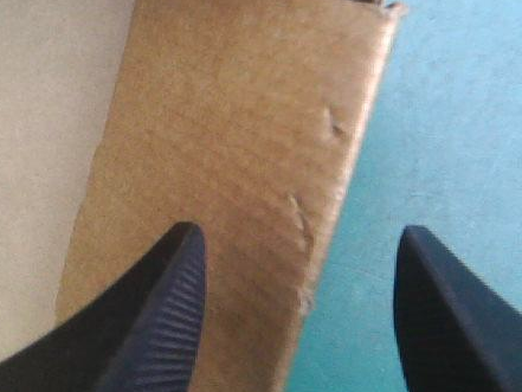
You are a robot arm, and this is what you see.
jaw tips to the box at (x=256, y=38) forward along the gripper's axis - 1.4 inches
the box at (x=256, y=38) alignment move from the gripper axis - 0.4 inches to the left, then 1.6 inches up
